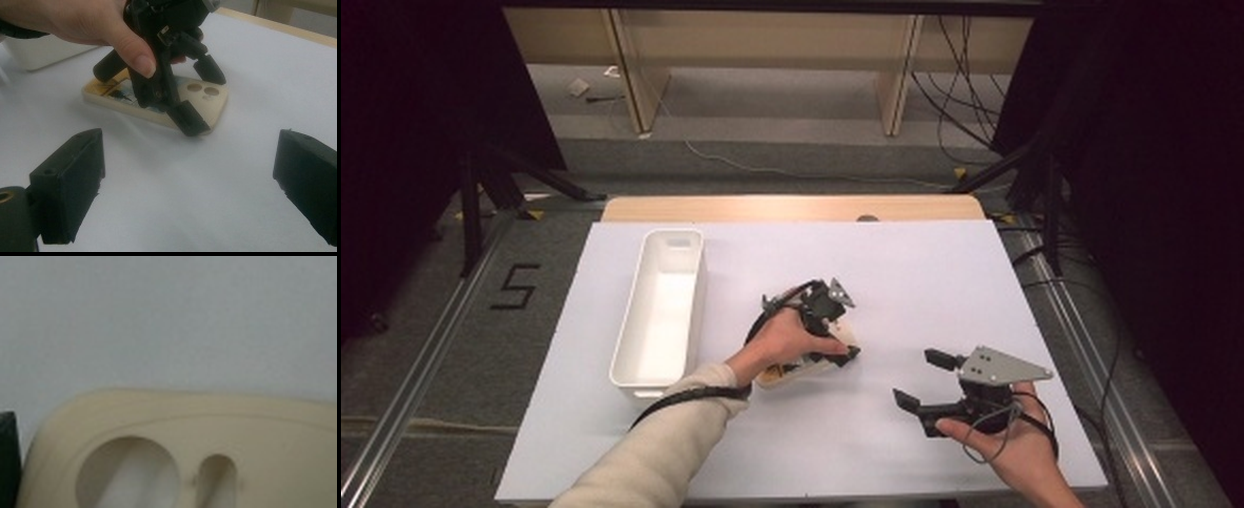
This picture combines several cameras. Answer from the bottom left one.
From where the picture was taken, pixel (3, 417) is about 0.087 meters away.
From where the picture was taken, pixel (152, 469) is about 0.090 meters away.
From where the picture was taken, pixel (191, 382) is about 0.112 meters away.
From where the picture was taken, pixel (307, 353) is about 0.114 meters away.
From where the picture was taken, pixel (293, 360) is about 0.113 meters away.
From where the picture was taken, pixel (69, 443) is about 0.088 meters away.
